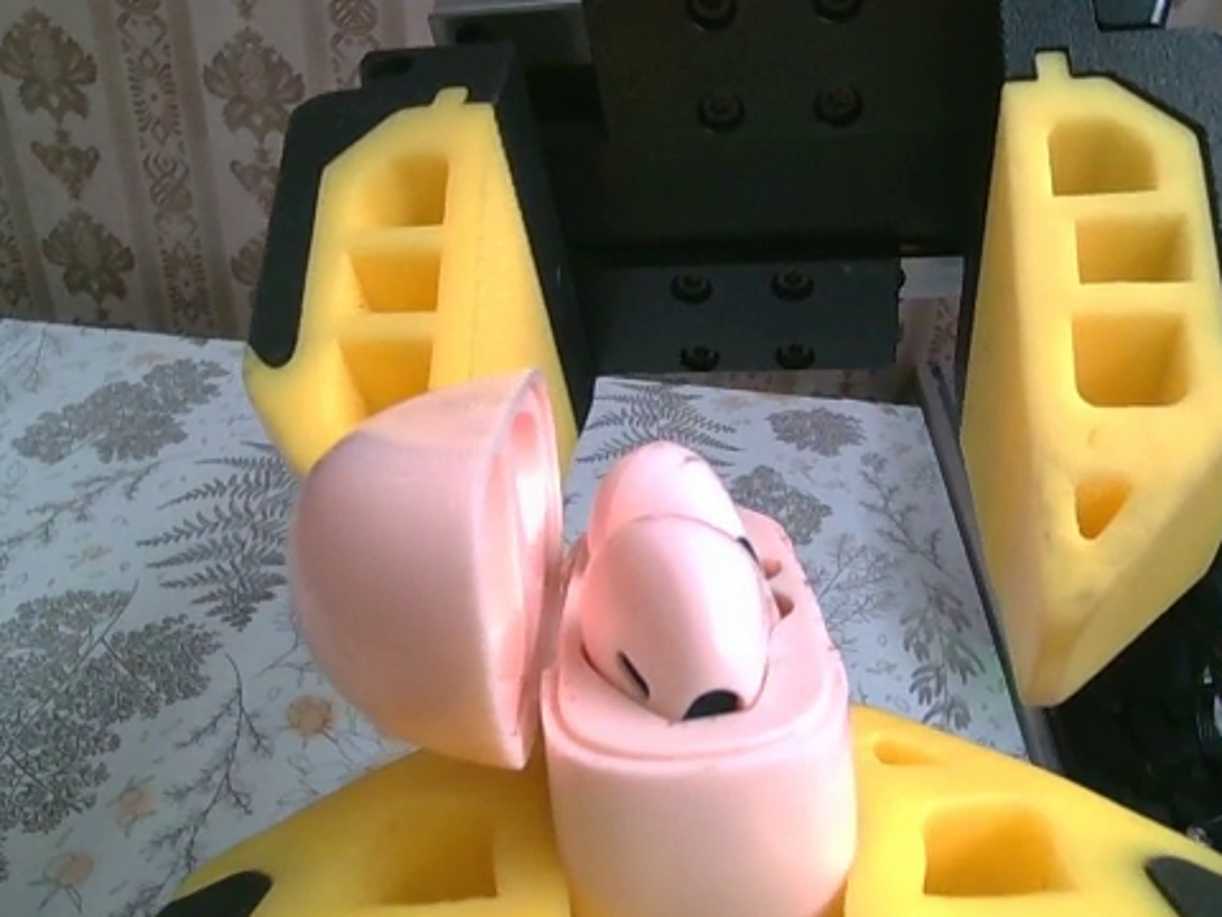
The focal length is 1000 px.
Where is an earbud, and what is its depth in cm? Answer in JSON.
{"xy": [675, 612], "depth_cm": 6.1}
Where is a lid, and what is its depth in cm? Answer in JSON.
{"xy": [428, 518], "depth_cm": 5.9}
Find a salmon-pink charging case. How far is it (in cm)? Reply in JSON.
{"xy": [706, 834], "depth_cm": 5.7}
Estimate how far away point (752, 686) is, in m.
0.06
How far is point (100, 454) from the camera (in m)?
0.55
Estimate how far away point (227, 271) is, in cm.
72.3
